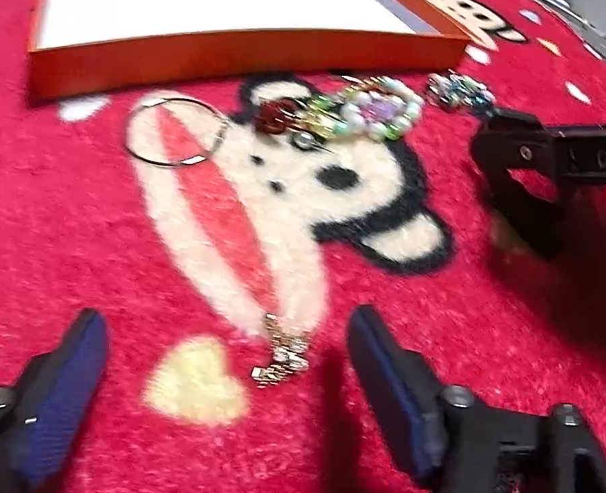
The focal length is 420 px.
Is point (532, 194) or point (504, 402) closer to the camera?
point (504, 402)

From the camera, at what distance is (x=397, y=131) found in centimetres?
20.8

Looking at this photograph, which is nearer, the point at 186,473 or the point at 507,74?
the point at 186,473

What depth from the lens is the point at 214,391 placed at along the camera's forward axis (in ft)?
0.402

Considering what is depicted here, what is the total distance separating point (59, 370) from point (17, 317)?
0.058m

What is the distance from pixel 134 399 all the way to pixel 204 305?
0.133 feet

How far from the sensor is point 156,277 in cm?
14.0

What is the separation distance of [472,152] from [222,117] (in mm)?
131

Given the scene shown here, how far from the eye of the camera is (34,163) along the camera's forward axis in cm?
15.7

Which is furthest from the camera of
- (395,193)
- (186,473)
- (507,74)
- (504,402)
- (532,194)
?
(507,74)

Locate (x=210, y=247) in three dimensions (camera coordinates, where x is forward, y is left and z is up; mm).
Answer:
(152, 34, -1)

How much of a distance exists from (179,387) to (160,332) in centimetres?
2.0

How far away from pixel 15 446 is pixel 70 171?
0.133m

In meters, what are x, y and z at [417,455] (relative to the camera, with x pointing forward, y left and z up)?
(0.073, -0.024, -0.041)

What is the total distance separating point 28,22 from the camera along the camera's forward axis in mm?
229

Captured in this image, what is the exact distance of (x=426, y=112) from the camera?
23.8cm

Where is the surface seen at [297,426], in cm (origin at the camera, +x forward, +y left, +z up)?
(12.2, 0.0, -5.6)

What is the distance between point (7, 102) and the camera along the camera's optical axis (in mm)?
176

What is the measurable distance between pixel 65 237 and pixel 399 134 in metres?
0.167

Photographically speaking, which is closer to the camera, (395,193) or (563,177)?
(563,177)

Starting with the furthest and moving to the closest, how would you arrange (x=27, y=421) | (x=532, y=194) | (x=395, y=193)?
(x=532, y=194) > (x=395, y=193) > (x=27, y=421)

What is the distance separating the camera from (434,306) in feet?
0.516

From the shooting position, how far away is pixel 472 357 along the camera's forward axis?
147 millimetres
